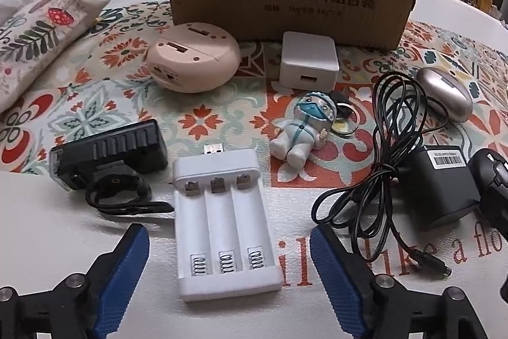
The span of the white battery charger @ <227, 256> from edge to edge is 1.8 inches.
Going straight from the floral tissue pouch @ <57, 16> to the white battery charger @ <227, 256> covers 11.9 inches.
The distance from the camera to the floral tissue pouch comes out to 9.0 inches.
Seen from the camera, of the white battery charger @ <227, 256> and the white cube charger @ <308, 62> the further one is the white cube charger.
